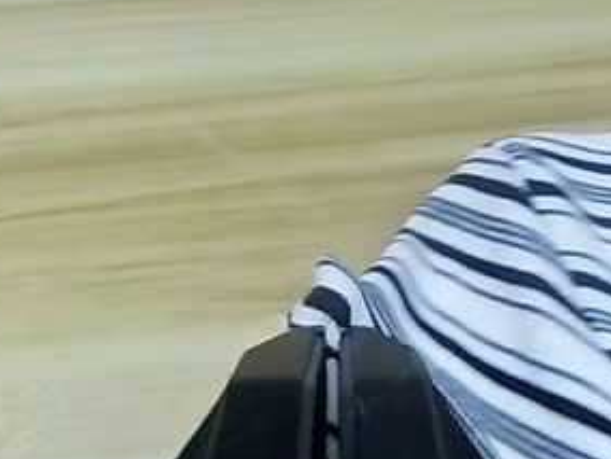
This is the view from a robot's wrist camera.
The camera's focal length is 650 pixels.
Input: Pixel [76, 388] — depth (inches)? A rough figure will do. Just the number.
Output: 5
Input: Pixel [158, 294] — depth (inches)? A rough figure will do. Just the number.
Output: 5
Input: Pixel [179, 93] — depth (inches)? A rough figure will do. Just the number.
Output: 7
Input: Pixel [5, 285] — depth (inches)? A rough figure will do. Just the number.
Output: 6
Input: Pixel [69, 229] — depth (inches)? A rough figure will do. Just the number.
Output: 6
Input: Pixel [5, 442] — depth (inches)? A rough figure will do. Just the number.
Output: 5
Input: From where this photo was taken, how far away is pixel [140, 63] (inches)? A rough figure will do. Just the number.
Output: 8
